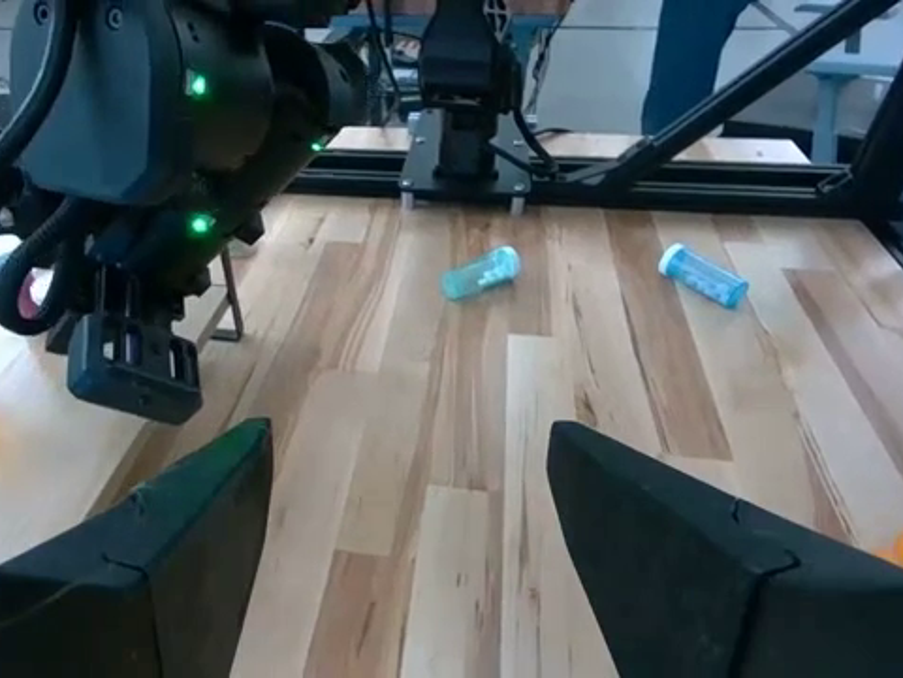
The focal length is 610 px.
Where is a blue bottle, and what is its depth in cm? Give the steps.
Location: (495, 270)
Edges: (443, 293), (518, 257)
Size in the image = √((518 − 443)² + (293 − 257)²) = 83 px
Real size ≈ 6.5 cm
Distance from the camera = focal length × real size / size in the image = 610 × 6.5 / 83 = 47.8 cm
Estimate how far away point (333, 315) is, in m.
0.48
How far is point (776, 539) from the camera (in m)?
0.07
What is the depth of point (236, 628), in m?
0.09
